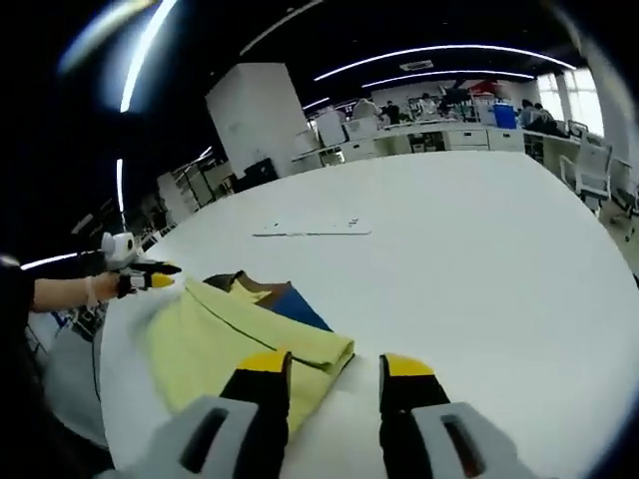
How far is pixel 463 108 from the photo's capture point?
3492 millimetres

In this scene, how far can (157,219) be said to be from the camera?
3.858 metres

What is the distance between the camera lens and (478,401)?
0.089m

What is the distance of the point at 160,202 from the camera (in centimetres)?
432.8

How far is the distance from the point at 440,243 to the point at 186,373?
1.153 ft

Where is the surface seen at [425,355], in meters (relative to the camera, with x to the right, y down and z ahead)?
(0.072, 0.077, 0.136)

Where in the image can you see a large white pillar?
(262, 115)

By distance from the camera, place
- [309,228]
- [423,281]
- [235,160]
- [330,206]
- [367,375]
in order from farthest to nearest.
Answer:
[235,160] → [330,206] → [309,228] → [423,281] → [367,375]

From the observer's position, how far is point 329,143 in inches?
84.44

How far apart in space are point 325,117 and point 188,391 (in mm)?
2471

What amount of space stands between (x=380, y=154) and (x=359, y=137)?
0.291 meters

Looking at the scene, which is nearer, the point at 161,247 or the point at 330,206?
the point at 330,206

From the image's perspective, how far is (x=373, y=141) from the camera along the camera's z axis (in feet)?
6.175

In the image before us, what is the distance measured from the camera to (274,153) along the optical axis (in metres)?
2.482

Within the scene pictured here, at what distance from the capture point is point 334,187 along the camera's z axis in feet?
1.977

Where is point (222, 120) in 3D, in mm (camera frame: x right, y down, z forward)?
(-1638, -2019, 2364)

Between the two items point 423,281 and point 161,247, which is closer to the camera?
point 423,281

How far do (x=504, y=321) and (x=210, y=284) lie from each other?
1.322ft
